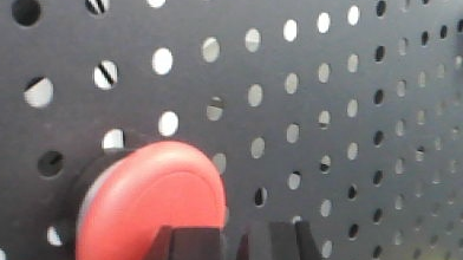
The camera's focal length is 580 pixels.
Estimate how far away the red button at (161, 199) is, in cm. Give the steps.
Actual size ≈ 3.5 cm
Opposite edges: (76, 257), (213, 165)
Size in pixels = √((213 − 76)² + (257 − 165)²) = 165 px
Distance = focal length × actual size / size in pixels = 580 × 3.5 / 165 = 12.3 cm
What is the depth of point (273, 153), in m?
0.18
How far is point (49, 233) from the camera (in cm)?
13.4
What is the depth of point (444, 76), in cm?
25.1
